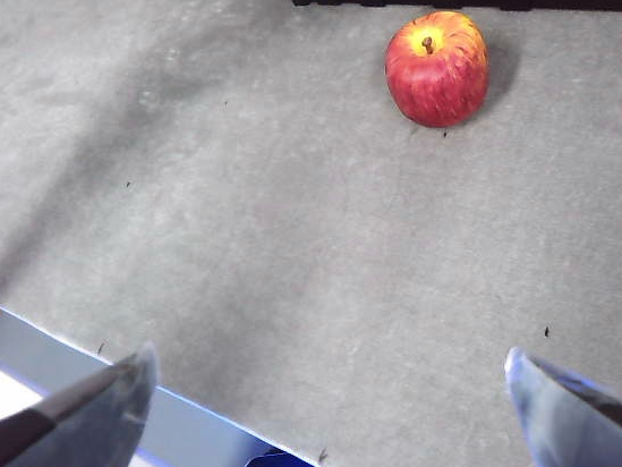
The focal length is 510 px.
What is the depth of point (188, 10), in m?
0.55
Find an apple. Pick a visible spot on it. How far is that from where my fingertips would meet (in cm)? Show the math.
Where the fingertips would meet: at (336, 362), depth ≈ 13.4 cm
Apple: at (436, 58), depth ≈ 33.6 cm
Forward = object depth − fingertip depth = 33.6 − 13.4 = 20.2 cm
Right of the fingertips ≈ 6.6 cm
Down from the fingertips ≈ -16.0 cm
Straight-line distance = √(forward² + right² + down²) = √(20.2² + 6.6² + (-16.0)²) = 26.6 cm
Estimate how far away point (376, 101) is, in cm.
42.1
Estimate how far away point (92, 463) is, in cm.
10.0
